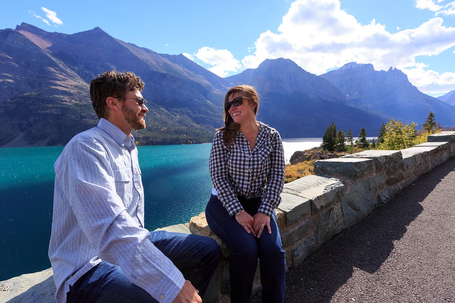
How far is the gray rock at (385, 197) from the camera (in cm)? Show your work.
Opposite edges: (378, 201), (391, 196)
Actual span ≈ 22.6 cm
Span in the image = √((391 - 378)² + (201 - 196)²) = 14 px
Focal length ≈ 220 px
Distance = focal length × actual span / span in the image = 220 × 22.6 / 14 = 355.1 cm
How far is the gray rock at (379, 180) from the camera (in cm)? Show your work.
Opposite edges: (379, 172), (379, 190)
Actual span ≈ 27.9 cm
Span in the image = 190 - 172 = 18 px
Distance = focal length × actual span / span in the image = 220 × 27.9 / 18 = 341.0 cm
